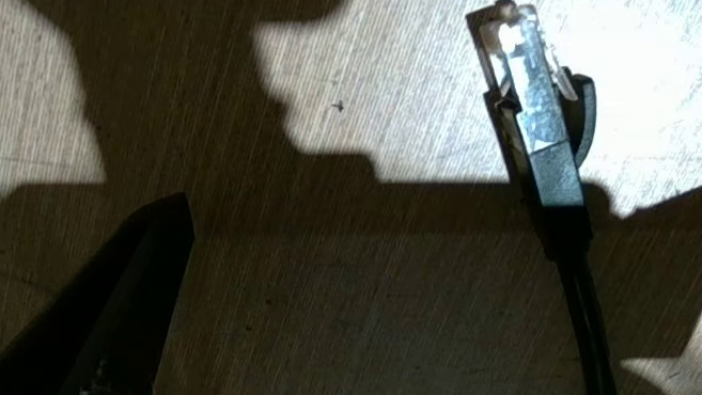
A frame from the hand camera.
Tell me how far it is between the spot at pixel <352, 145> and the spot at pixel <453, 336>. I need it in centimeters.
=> 4.3
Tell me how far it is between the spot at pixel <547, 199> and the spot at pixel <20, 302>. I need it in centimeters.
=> 10.5
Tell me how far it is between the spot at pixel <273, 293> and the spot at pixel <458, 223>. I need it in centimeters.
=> 3.9
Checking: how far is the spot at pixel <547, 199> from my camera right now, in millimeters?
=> 118
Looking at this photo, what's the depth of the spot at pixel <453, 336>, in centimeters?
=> 13.7
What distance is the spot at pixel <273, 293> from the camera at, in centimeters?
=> 13.7
